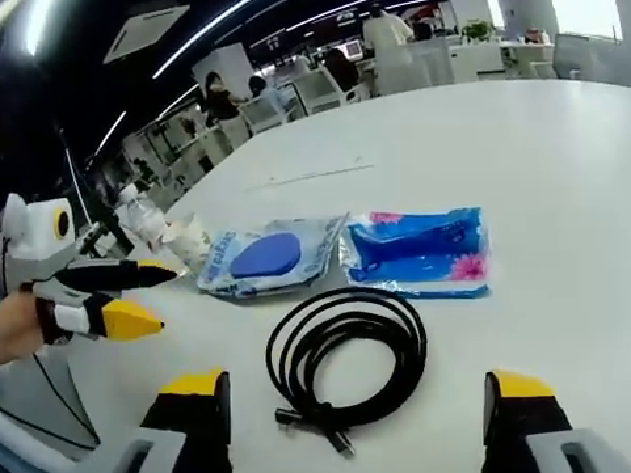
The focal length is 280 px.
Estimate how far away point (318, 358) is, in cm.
21.2
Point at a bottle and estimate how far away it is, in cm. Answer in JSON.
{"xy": [146, 219], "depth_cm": 34.1}
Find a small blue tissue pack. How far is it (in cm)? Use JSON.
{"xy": [277, 258], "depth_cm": 31.2}
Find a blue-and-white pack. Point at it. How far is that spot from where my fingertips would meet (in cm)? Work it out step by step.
Where the fingertips would meet: at (373, 364), depth ~ 12.8 cm
Blue-and-white pack: at (420, 256), depth ~ 25.2 cm
Ahead = object depth - fingertip depth = 25.2 - 12.8 = 12.4 cm
Right of the fingertips ~ 5.3 cm
Down from the fingertips ~ -5.1 cm
Distance = sqrt(ahead**2 + right**2 + down**2) = sqrt(12.4**2 + 5.3**2 + (-5.1)**2) = 14.4 cm
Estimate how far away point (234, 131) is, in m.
3.28
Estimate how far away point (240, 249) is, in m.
0.37
